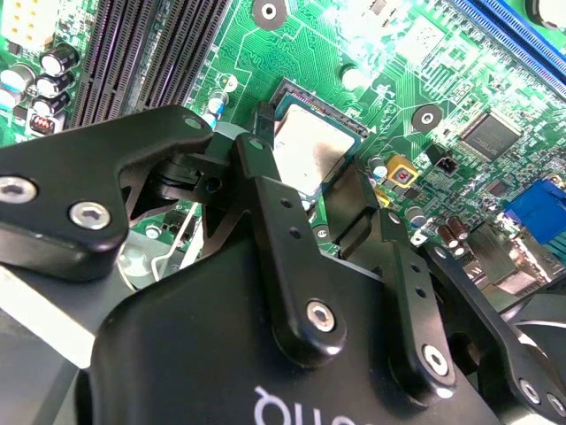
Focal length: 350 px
1. I'd like the distance from the camera to the cpu at pixel <309, 146>. (Unit: meters)
0.146 m
2. So how far away from us is pixel <50, 12> in this picture? (Unit: meters)
0.116 m
3. Which has more distance from the camera: pixel <243, 135> or pixel <14, 301>?
pixel <243, 135>
4. Estimate, in the real 3D scene, the distance from pixel <246, 19> to the cpu at pixel <309, 146>. (Unit: meters)
0.053 m
5. How far off is pixel <81, 184> from whoever took this picture? (Unit: meters)
0.069 m
6. Need depth of pixel <81, 50> from the camera. (Unit: meters)
0.128 m
7. What is the Euclidean distance between pixel <433, 326> and pixel <14, 301>? (Unit: meters)
0.086 m
8. Distance of pixel <246, 19> from the lens? (Unit: meters)
0.122 m
